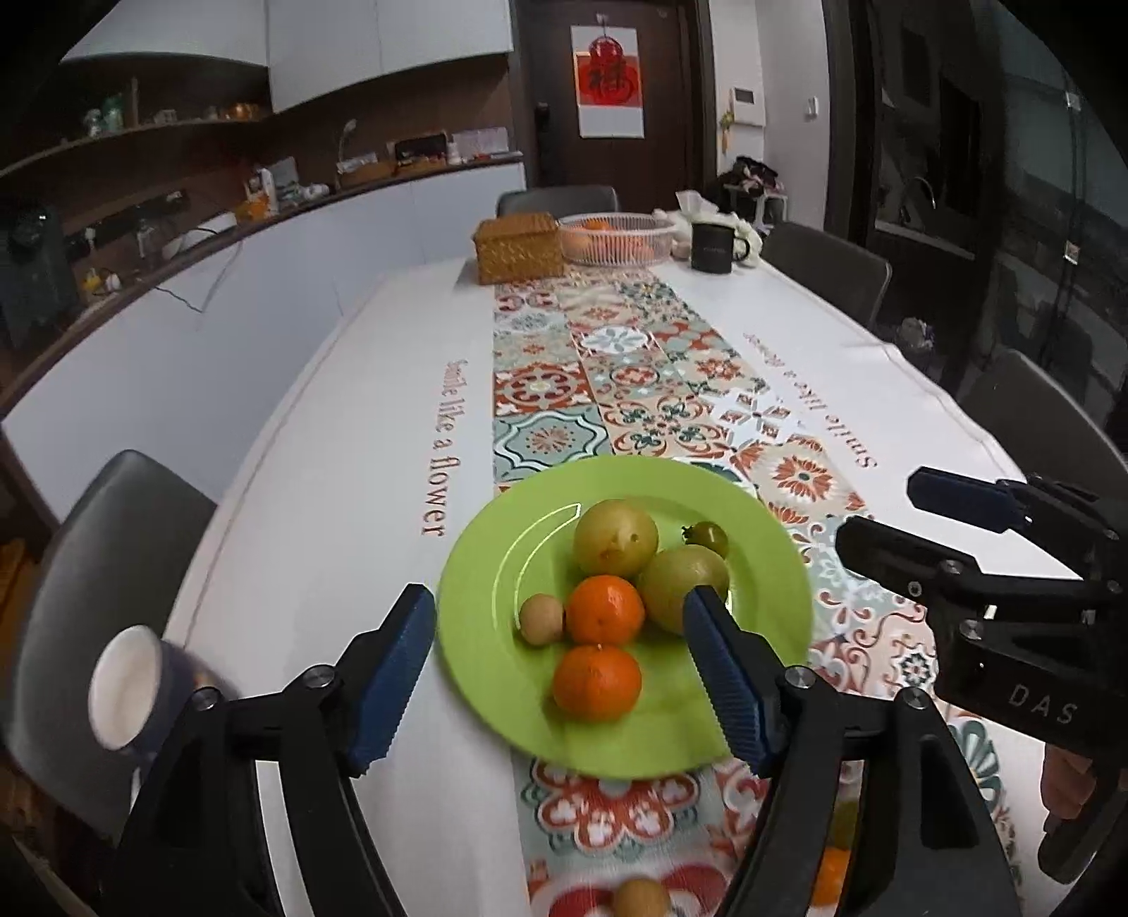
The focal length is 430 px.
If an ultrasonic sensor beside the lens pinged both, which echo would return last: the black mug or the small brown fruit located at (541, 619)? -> the black mug
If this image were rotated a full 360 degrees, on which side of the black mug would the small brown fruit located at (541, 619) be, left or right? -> left
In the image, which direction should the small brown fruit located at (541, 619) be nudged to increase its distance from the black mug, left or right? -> left
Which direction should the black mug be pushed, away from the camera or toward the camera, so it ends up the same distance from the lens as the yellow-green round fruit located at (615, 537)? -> toward the camera
